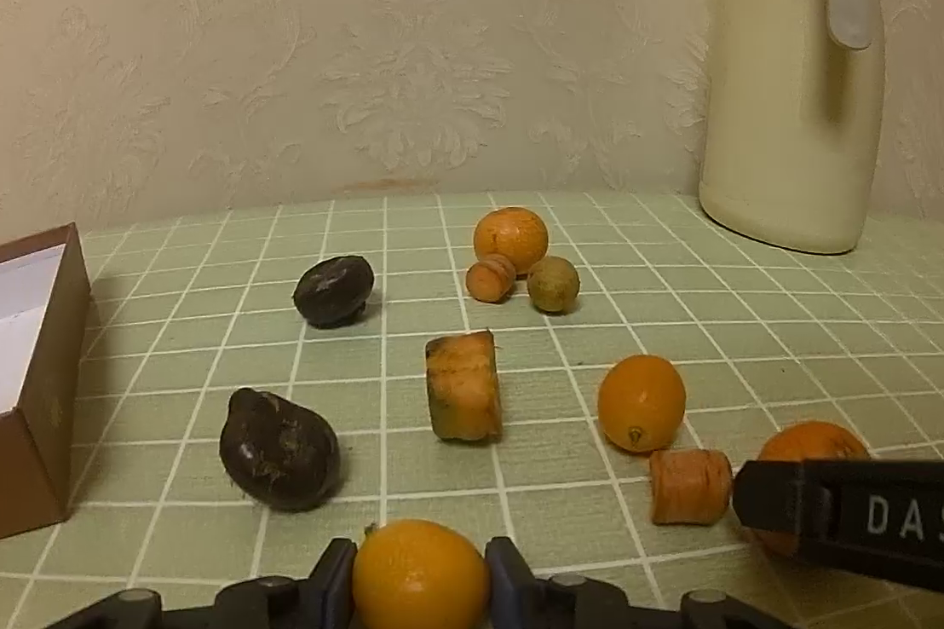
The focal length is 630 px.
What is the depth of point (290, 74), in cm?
41.5
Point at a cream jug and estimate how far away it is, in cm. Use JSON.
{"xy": [791, 74], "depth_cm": 30.4}
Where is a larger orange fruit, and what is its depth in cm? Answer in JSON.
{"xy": [811, 443], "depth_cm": 15.4}
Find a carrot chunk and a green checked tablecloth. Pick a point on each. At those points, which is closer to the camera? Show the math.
Carrot chunk: at (463, 385), depth ≈ 20.0 cm
Green checked tablecloth: at (653, 304), depth ≈ 30.2 cm
Compare the depths: 20.0 < 30.2
Closer to the camera: carrot chunk
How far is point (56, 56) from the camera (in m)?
0.378
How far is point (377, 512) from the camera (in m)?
0.192
